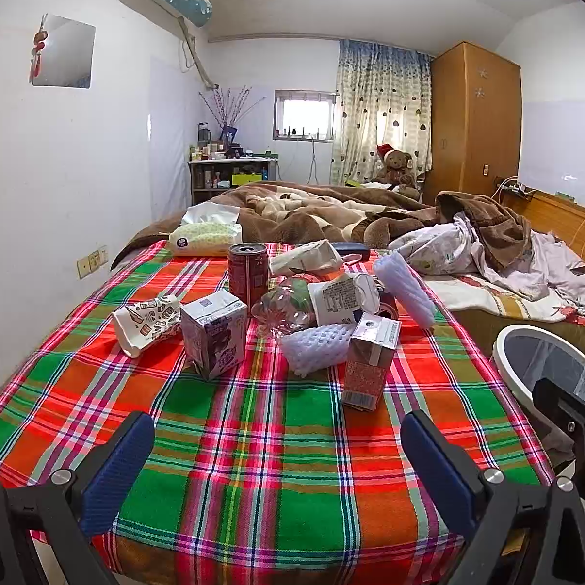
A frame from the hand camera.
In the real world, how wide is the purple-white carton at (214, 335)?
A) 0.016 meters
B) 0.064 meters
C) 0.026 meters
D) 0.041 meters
B
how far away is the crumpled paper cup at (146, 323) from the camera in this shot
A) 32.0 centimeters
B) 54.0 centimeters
A
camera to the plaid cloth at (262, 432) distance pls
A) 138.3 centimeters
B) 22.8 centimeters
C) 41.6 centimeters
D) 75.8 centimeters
B
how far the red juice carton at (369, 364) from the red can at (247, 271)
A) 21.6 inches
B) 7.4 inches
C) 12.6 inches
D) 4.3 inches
B
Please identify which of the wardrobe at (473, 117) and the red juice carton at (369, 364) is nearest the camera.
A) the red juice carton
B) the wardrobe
A
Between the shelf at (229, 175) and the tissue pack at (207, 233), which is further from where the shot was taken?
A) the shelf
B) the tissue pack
A
